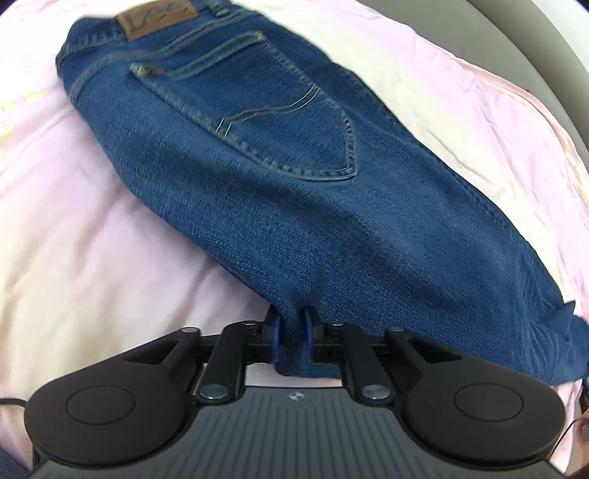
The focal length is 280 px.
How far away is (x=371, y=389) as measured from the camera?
6.1cm

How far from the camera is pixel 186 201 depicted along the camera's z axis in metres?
0.134

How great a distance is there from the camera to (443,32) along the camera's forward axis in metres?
0.564

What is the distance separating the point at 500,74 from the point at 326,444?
1.006 meters

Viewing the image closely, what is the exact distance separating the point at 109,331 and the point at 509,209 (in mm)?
512

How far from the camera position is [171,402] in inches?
2.04

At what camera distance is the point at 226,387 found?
0.061 metres

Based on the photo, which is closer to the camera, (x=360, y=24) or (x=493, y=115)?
(x=360, y=24)

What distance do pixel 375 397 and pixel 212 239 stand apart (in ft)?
0.347

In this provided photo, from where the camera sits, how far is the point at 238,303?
0.143m

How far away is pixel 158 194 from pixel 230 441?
0.125 meters

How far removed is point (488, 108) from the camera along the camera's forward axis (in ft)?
1.528

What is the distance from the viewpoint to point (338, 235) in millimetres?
161

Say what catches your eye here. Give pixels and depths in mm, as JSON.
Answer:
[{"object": "back pocket", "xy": [265, 110], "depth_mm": 180}]

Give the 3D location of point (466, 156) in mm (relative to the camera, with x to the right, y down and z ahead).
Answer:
(251, -136, 341)

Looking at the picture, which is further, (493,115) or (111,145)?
(493,115)

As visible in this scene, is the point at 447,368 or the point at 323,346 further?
the point at 323,346

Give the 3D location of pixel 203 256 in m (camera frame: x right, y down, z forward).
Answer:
(-0.053, 0.005, 0.142)
